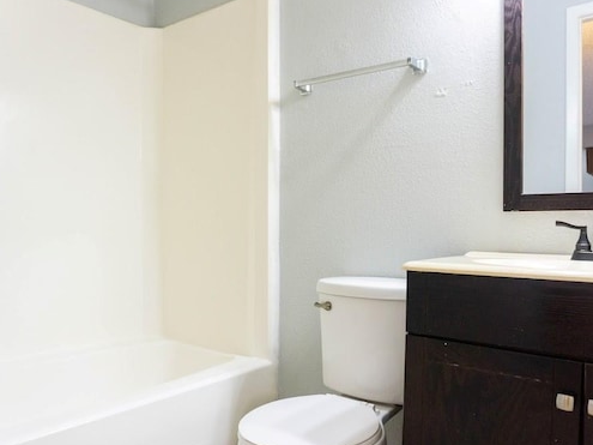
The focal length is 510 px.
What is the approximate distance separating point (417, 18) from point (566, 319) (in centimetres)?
119

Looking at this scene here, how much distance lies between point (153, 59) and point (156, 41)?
0.09 metres

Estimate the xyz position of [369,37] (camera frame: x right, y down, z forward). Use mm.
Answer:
(274, -692, 1934)

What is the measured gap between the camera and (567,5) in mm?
1547

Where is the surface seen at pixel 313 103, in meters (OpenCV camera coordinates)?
(0.07, -0.48, 2.09)

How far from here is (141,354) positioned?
238cm

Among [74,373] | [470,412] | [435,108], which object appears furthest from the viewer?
[74,373]

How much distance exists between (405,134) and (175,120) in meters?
1.26

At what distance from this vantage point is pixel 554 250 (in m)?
1.54

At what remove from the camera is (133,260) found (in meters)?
2.52

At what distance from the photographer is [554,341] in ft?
3.57

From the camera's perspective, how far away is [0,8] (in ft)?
6.76

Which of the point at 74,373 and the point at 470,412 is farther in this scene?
the point at 74,373

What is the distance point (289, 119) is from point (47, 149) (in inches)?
41.8

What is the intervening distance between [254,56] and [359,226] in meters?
0.89

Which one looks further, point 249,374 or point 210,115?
point 210,115

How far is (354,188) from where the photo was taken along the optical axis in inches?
77.3

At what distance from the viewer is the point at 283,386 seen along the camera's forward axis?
2.16m

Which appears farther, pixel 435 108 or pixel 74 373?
pixel 74 373

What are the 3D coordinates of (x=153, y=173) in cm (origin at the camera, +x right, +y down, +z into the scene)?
(-73, -25, 260)

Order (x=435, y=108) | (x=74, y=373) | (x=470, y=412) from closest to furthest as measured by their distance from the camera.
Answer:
1. (x=470, y=412)
2. (x=435, y=108)
3. (x=74, y=373)

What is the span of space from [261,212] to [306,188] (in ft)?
0.73

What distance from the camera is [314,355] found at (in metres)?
2.07
